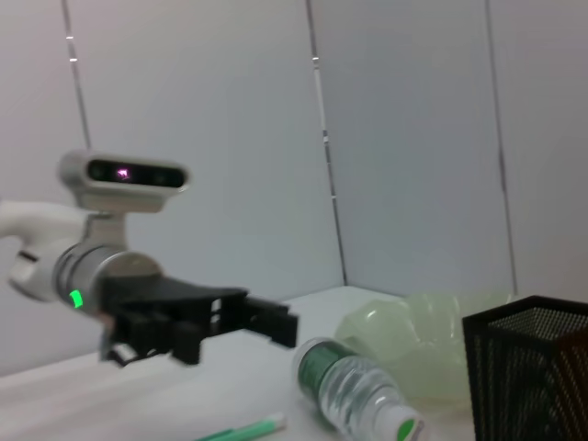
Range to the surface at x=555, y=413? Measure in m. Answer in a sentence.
The surface at x=555, y=413 sits about 0.320 m away.

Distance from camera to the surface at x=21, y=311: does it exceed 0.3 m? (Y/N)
Y

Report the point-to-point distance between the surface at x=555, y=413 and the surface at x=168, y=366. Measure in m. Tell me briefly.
0.517 m or so.

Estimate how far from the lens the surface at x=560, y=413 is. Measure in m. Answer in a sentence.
It's about 0.318 m away.

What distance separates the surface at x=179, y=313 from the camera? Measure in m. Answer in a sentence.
The depth is 0.373 m.

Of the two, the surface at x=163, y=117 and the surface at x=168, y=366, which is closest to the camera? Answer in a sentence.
The surface at x=168, y=366 sits closer.

